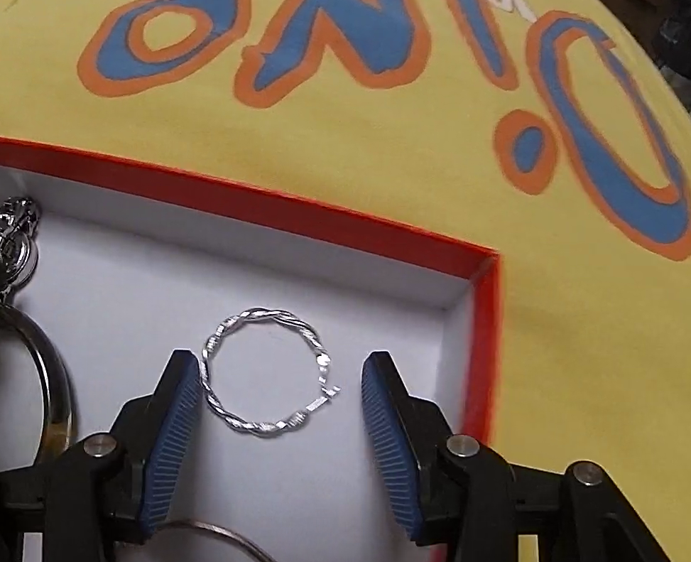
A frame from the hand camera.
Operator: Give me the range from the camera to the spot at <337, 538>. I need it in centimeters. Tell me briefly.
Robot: The distance between the lens and the spot at <337, 538> is 11 cm.
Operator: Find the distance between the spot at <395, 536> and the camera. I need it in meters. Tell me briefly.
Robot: In this image, the depth of the spot at <395, 536> is roughly 0.11 m.
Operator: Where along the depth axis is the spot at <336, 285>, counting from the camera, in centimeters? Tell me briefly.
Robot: The estimated depth of the spot at <336, 285> from the camera is 14 cm.
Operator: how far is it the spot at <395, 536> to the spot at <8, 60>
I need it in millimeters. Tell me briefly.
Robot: The distance separating the spot at <395, 536> and the spot at <8, 60> is roughly 279 mm.
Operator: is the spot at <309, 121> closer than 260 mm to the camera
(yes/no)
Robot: Yes.
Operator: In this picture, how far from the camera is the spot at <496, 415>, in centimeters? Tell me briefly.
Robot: The spot at <496, 415> appears at a camera distance of 13 cm.
